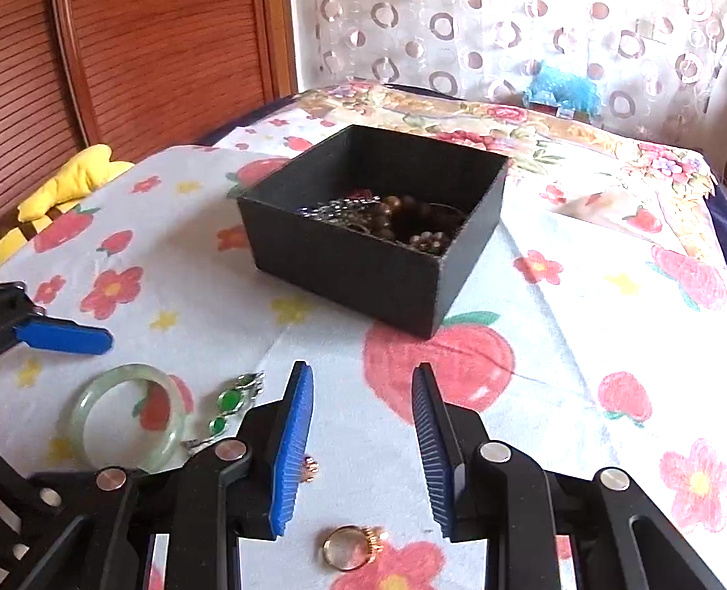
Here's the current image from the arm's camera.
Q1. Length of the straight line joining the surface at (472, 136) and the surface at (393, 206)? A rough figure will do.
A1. 969 millimeters

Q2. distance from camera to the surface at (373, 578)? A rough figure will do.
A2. 126 millimeters

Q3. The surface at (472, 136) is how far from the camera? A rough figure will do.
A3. 1087 millimeters

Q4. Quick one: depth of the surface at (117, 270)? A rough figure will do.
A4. 267 millimeters

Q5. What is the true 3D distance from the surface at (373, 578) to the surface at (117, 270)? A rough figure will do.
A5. 270 millimeters

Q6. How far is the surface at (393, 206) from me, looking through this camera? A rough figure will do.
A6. 263 millimeters

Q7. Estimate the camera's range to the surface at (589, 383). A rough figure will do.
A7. 182 millimeters

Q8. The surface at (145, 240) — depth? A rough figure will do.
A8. 294 millimeters

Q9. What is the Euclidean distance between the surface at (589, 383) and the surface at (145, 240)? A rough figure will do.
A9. 331 millimeters

